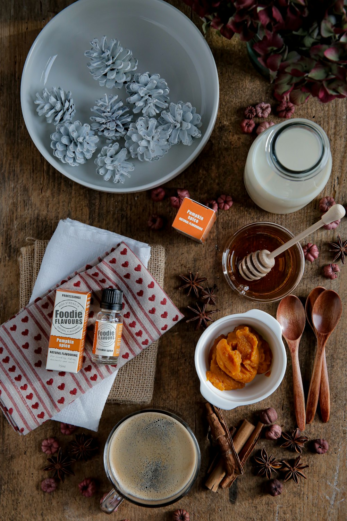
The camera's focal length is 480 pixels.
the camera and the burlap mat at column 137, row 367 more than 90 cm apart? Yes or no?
no
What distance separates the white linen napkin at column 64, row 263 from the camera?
approx. 43.2 cm
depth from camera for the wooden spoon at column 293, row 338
approx. 44.3 cm
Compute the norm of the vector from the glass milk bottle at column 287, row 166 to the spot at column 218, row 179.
approx. 8.8 cm
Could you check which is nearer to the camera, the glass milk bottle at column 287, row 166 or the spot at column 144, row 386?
the glass milk bottle at column 287, row 166
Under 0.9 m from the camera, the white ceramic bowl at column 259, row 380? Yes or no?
yes
